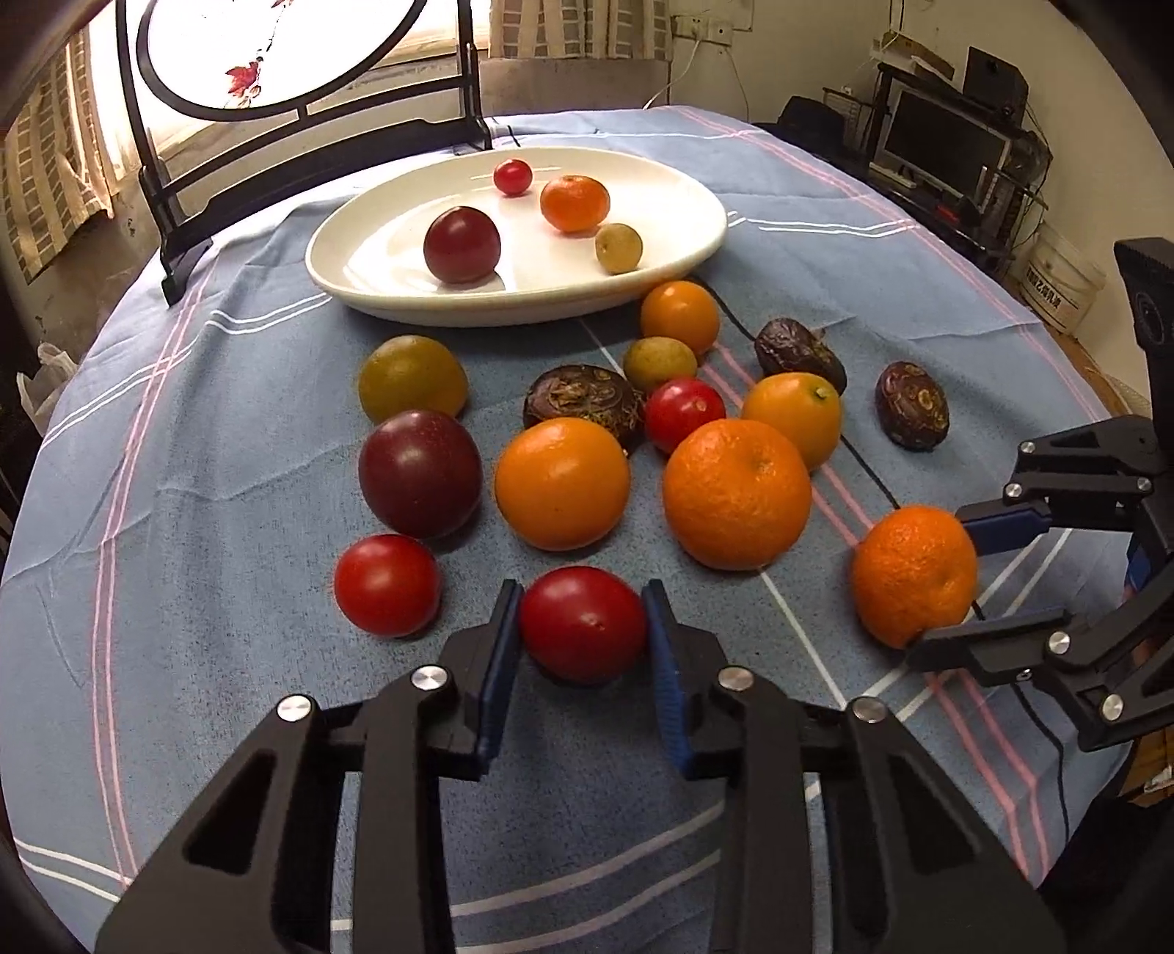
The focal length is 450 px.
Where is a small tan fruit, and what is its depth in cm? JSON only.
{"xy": [618, 247], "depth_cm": 20.7}
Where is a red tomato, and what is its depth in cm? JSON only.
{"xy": [582, 624], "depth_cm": 9.9}
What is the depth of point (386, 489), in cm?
11.7
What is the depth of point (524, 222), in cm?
26.3
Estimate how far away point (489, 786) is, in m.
0.096
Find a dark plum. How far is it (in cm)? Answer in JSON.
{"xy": [461, 243], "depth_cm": 19.3}
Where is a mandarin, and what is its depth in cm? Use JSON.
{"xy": [574, 203], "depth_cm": 22.8}
